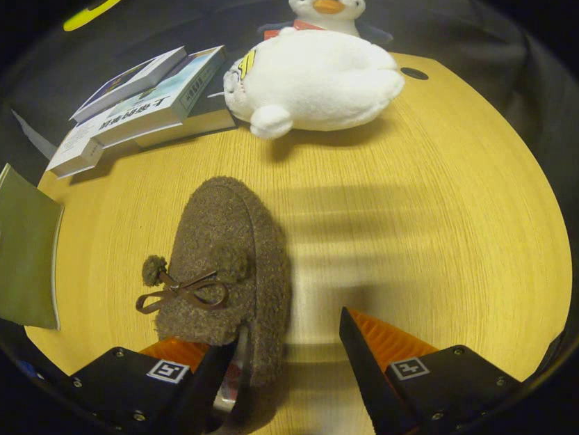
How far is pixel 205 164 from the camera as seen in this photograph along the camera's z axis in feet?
0.81

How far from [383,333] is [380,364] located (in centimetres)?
3.1

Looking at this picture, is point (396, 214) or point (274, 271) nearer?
point (274, 271)

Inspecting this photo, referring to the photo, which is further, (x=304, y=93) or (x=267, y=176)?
(x=267, y=176)

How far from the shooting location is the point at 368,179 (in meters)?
0.21

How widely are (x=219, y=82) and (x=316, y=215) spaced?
26.5cm

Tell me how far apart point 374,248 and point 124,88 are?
431 millimetres

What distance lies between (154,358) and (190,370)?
0.058 feet

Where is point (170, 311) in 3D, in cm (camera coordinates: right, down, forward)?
(-7.1, 6.3, 11.1)

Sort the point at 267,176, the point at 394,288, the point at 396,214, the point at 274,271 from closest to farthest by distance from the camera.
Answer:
1. the point at 274,271
2. the point at 394,288
3. the point at 396,214
4. the point at 267,176

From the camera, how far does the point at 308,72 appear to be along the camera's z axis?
157 millimetres

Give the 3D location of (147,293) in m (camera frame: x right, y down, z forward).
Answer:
(-0.147, 0.088, 0.190)

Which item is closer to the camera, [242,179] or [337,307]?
[337,307]

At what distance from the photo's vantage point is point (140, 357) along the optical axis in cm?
6.4

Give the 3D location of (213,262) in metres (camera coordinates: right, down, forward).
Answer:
(-0.045, 0.030, 0.127)

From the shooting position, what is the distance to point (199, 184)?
23.6 cm

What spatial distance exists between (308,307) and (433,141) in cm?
24.8

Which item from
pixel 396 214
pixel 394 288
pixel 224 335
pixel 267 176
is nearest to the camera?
pixel 224 335

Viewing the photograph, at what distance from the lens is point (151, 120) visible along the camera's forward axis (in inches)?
8.48

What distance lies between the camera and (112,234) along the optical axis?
230 millimetres

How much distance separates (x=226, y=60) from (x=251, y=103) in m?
0.24

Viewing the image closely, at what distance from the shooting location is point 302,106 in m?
0.18

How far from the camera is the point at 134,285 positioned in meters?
0.20
